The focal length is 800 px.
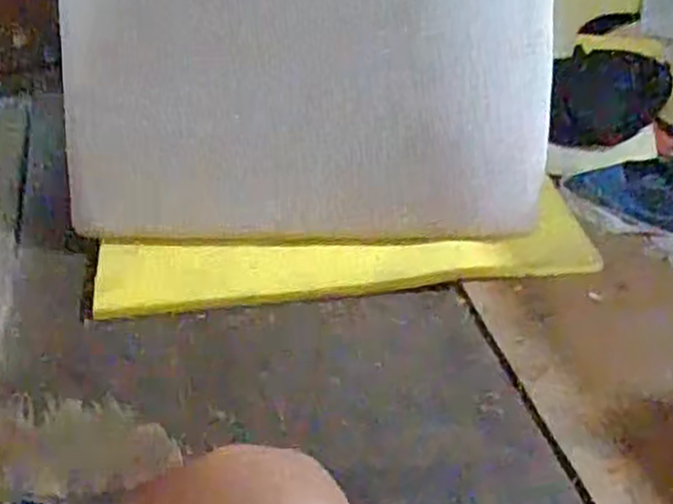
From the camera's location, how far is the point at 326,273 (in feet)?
3.685

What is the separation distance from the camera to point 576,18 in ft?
4.736

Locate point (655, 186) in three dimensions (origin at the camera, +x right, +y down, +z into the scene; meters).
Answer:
(0.481, -0.099, 1.221)

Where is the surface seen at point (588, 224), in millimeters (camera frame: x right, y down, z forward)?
(389, -43, 1242)

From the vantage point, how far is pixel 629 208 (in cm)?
123.0

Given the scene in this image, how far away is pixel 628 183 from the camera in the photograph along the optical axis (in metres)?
1.229

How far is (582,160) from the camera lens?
49.45 inches

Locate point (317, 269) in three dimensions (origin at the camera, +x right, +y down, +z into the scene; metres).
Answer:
(-0.023, 0.023, 1.126)

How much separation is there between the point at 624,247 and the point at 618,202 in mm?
69

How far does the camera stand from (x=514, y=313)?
44.48 inches

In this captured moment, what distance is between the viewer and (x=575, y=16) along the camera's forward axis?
143.7 cm

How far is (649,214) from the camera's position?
1224 mm

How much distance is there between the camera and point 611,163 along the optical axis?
1.245 metres
